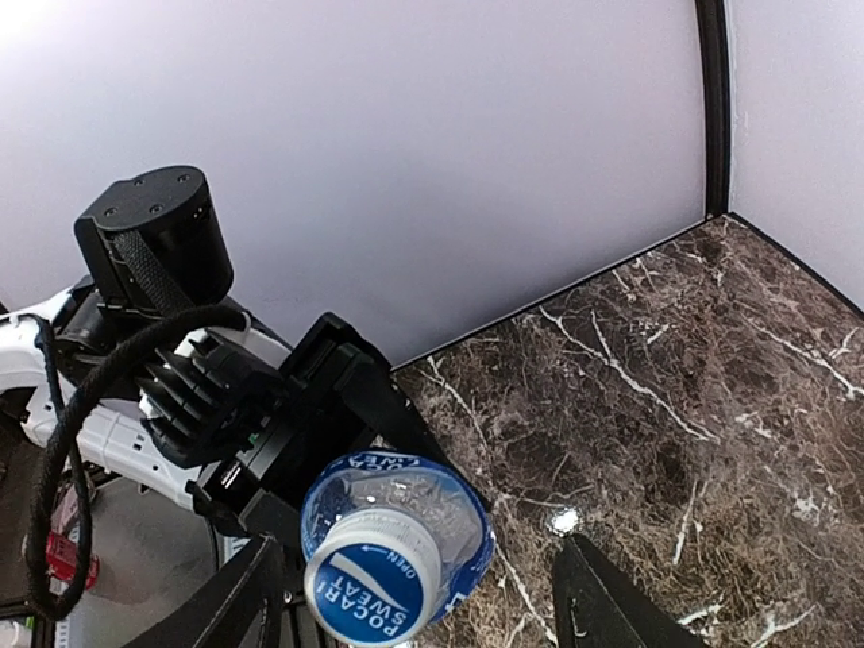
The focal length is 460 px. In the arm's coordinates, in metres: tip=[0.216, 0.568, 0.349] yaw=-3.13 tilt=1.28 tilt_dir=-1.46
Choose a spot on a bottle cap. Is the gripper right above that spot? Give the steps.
Bottle cap: at (373, 574)
Going straight down, the gripper lands at: (421, 559)
Gap right in the picture ~ -0.008 m
Gap up in the picture ~ -0.005 m
Picture right, in the arm's axes = (cos(yaw), sin(yaw)) = (cos(-3.13), sin(-3.13)) = (-1.000, -0.012)
Picture up, in the arm's axes = (-sin(yaw), cos(yaw)) = (0.012, -1.000)
Move = gap right * picture right + gap up * picture up = -0.008 * (-1.000, -0.012) + (-0.005) * (0.012, -1.000) = (0.008, 0.005) m
New position = tip + move = (0.216, 0.568) + (0.008, 0.005) = (0.224, 0.573) m
Length of the move = sqrt(0.008**2 + 0.005**2) = 0.009 m
Lined up (within 0.02 m)? 0.009 < 0.02, so yes
